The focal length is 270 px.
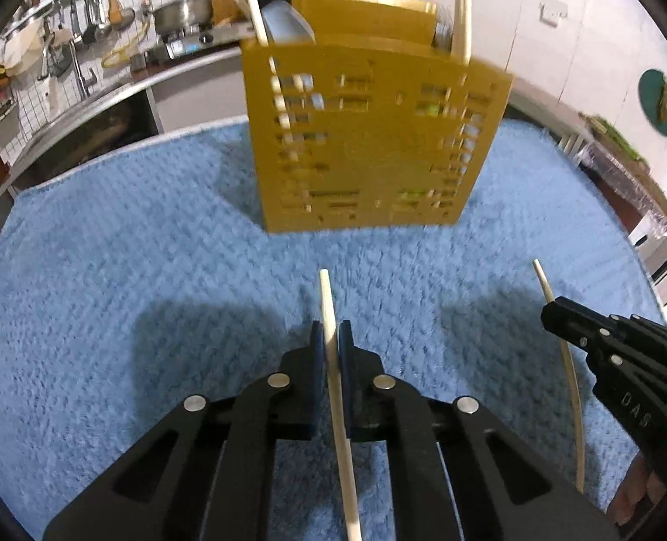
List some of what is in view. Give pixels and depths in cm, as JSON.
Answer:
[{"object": "yellow holder", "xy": [370, 147], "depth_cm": 14.0}]

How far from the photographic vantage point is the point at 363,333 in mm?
152

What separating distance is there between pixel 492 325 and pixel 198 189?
0.259 metres

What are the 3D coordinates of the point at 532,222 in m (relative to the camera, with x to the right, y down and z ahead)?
(0.206, -0.048, 0.220)

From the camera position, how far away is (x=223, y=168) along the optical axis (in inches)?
9.06

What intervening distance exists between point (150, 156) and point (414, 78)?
29.7 cm

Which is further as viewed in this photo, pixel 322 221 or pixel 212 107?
pixel 212 107

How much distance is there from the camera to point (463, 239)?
0.647 ft

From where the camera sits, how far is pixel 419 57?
0.313 feet

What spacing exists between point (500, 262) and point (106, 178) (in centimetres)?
42.4

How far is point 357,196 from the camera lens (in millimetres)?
170

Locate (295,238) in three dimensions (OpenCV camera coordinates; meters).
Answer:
(-0.026, -0.022, 0.187)

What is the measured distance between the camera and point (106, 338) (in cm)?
13.2

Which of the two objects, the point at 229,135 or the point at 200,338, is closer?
the point at 200,338

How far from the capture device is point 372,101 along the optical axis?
0.381 ft

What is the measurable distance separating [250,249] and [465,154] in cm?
16.0

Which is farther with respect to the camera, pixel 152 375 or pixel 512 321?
pixel 512 321

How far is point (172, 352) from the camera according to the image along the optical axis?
0.134 metres
